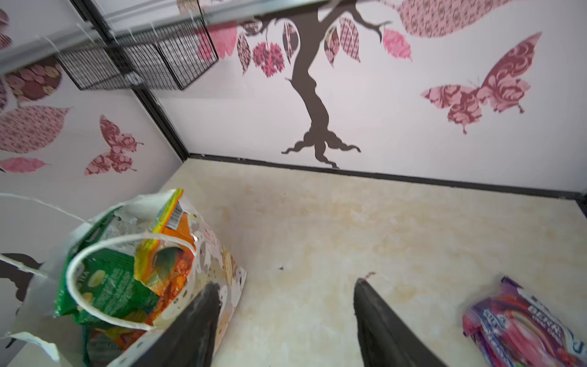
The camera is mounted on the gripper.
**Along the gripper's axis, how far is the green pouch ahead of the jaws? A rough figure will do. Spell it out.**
Eleven centimetres

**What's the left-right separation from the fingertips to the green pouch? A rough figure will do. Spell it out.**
Twenty-three centimetres to the left

